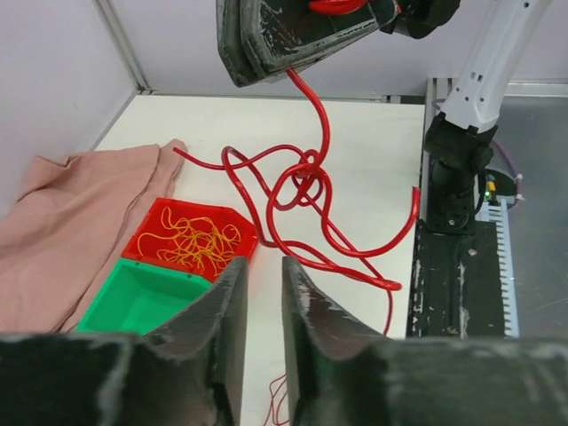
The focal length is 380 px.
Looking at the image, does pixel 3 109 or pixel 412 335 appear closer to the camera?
pixel 412 335

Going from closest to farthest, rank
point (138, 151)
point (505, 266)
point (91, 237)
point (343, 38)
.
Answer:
1. point (343, 38)
2. point (505, 266)
3. point (91, 237)
4. point (138, 151)

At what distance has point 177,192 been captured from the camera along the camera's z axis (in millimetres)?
738

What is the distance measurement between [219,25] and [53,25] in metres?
0.857

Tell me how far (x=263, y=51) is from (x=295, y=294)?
66 mm

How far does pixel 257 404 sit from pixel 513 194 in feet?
1.648

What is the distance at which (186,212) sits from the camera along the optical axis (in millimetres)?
617

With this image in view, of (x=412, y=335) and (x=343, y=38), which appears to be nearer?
(x=343, y=38)

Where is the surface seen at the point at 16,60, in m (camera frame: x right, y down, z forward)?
(-0.500, -0.285, 0.691)

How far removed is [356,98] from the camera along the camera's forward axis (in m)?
0.910

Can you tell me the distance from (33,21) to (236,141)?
17.72 inches

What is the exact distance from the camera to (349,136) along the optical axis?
2.514 ft

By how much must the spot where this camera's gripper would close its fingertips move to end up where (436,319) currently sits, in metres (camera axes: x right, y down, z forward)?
(0.212, 0.125, 0.373)

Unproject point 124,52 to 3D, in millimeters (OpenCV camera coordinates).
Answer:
(-402, -404, 947)

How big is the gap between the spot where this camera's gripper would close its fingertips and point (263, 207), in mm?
539

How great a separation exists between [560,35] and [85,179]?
0.949 metres

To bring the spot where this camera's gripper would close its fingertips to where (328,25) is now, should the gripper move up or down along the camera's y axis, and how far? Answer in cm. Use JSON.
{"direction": "up", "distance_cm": 8.6}

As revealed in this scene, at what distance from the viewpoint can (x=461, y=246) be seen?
0.581 m

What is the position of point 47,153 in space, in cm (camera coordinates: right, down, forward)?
(-49.3, -12.3, 77.4)

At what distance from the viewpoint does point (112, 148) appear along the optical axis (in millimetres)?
847

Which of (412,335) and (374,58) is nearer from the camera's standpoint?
(412,335)

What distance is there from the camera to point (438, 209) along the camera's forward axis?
61.5cm

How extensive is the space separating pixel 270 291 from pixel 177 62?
0.673 m

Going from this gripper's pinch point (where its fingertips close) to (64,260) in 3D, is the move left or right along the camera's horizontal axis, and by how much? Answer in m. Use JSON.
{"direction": "left", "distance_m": 0.368}

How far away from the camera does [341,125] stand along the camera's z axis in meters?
0.790

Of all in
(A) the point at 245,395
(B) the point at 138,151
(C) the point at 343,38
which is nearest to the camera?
(C) the point at 343,38

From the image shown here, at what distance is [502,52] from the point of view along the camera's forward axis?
45.6 centimetres
